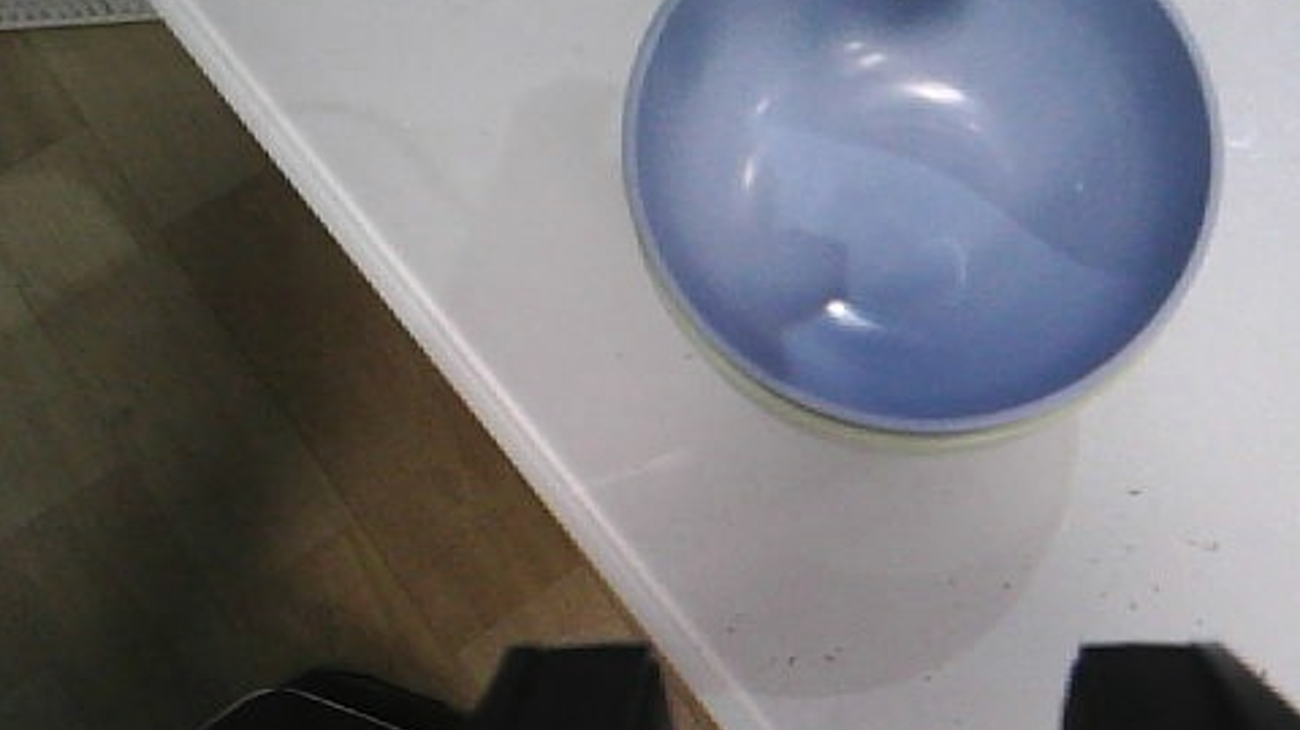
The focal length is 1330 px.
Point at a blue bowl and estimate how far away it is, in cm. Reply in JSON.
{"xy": [918, 207], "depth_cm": 37.0}
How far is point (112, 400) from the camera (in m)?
1.295
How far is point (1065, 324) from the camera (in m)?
0.339
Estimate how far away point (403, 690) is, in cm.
118.3
